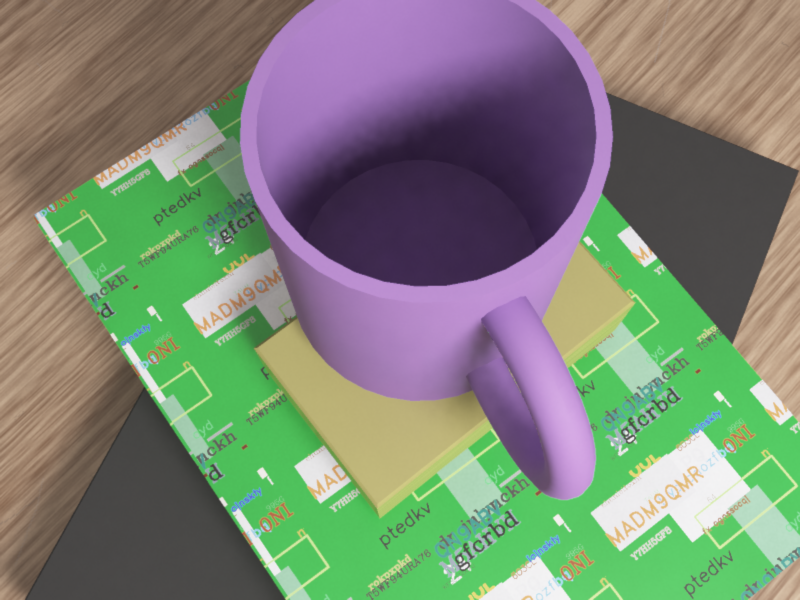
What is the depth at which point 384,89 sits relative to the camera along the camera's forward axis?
23.1cm

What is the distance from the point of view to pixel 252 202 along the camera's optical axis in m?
0.301

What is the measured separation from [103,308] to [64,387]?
6.3cm

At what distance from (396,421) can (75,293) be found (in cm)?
15.5

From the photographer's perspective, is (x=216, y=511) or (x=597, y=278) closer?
(x=597, y=278)

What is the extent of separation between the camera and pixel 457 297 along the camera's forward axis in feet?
0.569

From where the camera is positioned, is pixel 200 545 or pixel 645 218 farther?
pixel 645 218

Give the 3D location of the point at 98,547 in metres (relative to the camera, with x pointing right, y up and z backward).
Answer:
(-0.091, -0.075, -0.298)

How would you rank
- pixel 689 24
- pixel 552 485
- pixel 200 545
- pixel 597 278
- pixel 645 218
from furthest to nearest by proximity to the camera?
pixel 689 24 > pixel 645 218 > pixel 200 545 > pixel 597 278 > pixel 552 485

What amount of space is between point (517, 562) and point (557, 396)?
0.105 m

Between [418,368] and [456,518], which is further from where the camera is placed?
[456,518]

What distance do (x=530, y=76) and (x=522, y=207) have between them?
0.057 m

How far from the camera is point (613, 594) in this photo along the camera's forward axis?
0.266 meters

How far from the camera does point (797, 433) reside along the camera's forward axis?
27.9 cm

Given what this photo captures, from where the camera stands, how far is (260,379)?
285 millimetres

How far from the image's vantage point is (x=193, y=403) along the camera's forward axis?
28.3 centimetres

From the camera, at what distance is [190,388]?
0.931ft

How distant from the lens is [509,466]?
277 mm

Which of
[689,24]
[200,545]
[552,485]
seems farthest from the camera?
[689,24]

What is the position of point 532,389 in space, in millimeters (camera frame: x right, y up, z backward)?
(24, -16, -180)

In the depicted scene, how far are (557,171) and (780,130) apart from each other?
18.5cm

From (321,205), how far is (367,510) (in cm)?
8.5

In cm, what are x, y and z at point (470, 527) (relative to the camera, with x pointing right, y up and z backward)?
(2.0, -6.3, -27.2)
